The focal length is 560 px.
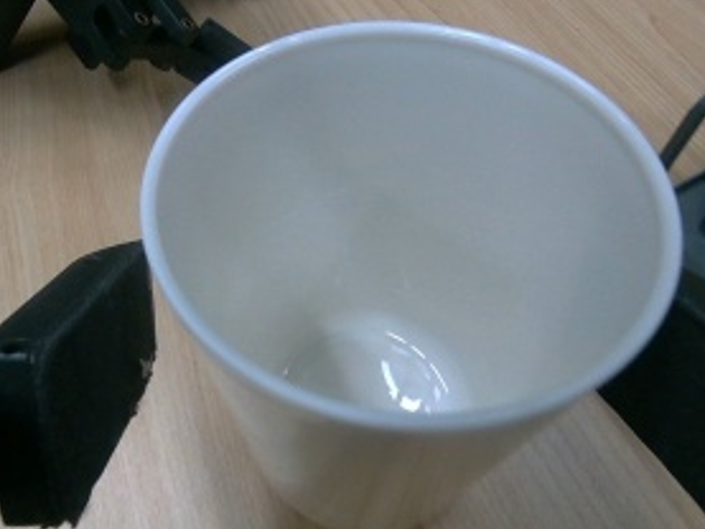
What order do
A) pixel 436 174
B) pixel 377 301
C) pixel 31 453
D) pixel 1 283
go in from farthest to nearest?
1. pixel 1 283
2. pixel 377 301
3. pixel 436 174
4. pixel 31 453

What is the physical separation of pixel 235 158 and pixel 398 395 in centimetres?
7.3

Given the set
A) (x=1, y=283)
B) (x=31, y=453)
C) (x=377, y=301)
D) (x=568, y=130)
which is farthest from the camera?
(x=1, y=283)

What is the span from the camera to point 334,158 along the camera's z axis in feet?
0.39

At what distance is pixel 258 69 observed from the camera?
97 millimetres

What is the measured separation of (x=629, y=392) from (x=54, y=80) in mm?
258

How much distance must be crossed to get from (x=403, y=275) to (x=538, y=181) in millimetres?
42

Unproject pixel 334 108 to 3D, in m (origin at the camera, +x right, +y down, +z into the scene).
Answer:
(-0.004, -0.032, 0.111)

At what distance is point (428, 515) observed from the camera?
0.13m

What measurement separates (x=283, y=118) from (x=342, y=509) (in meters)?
0.08

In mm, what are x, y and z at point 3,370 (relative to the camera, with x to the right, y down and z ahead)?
(-39, 12, 59)

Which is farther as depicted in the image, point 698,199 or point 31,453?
point 698,199

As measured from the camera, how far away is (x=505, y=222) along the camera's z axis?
0.388 feet

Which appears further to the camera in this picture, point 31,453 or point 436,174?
point 436,174

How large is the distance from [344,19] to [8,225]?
0.18 metres

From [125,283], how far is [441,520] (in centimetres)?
10.8

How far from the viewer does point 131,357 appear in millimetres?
83

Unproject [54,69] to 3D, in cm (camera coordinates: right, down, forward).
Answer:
(-13.9, -9.1, 24.5)

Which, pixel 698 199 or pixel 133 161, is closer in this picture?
pixel 698 199

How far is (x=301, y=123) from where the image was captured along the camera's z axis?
11.1 centimetres

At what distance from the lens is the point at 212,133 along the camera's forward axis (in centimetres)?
8.7

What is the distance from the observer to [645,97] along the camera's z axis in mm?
245

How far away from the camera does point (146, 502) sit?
0.15m
